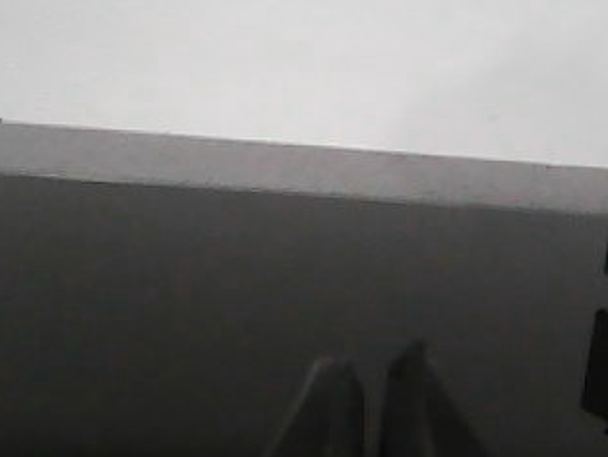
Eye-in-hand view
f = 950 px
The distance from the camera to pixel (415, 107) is 22.4 inches.
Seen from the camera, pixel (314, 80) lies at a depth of 22.2 inches.
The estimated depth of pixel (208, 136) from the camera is 22.9 inches.
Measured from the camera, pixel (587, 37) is 21.5 inches away.
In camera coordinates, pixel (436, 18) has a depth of 21.4 inches.
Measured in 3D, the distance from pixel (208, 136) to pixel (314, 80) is 2.9 inches.
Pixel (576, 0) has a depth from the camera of 21.1 inches.
